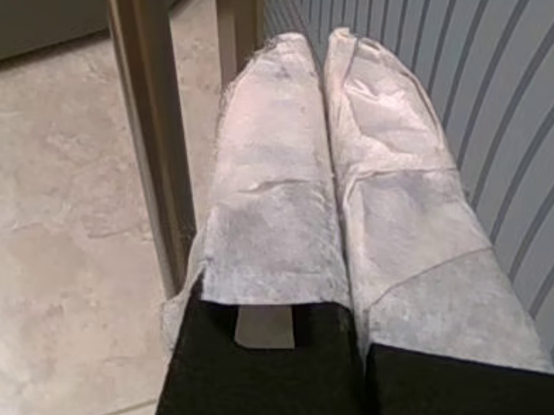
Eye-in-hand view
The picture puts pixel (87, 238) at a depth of 82.3 centimetres.
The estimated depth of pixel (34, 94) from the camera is 90.2 centimetres.
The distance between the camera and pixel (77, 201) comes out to 84.2 centimetres.
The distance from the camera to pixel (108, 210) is 83.9 centimetres.
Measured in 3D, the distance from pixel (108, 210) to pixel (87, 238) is 3.4 centimetres.
